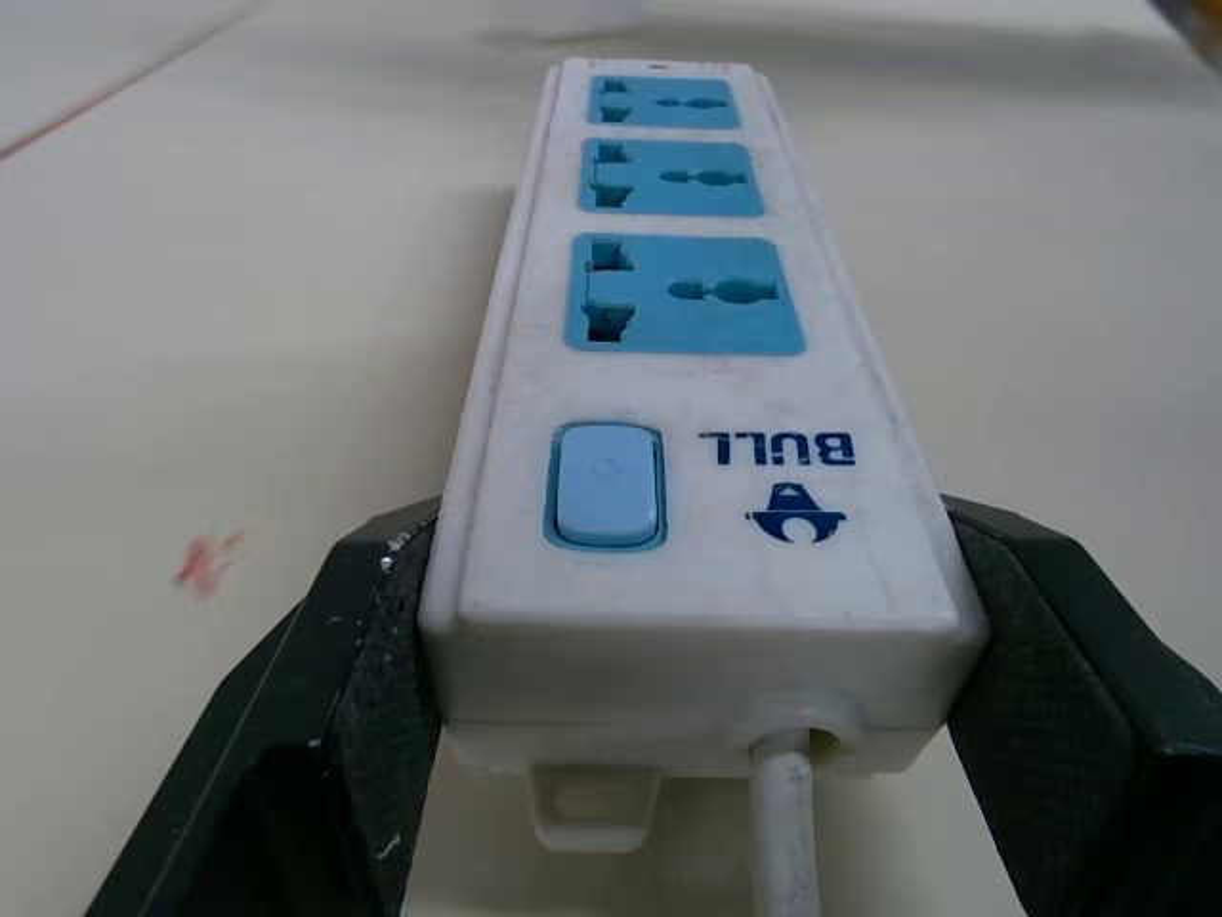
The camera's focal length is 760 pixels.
How broad is the pale blue switch at pixel (x=606, y=486) (centimeters)? Just the number. 1.1
Give the depth of the power strip at pixel (x=695, y=478) relative to the camera. (Unit: centimeters) Just the number. 8.7
What's the range from the camera to the pale blue switch at pixel (x=606, y=486) (centimeters)? Just the number. 8.4
